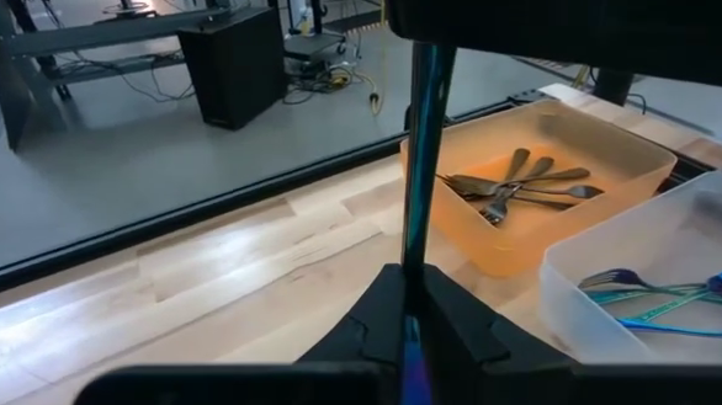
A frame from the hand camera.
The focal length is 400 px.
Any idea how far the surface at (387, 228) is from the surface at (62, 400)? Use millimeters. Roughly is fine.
317
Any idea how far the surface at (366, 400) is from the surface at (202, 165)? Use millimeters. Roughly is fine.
2350
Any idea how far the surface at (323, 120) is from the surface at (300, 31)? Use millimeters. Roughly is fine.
1393
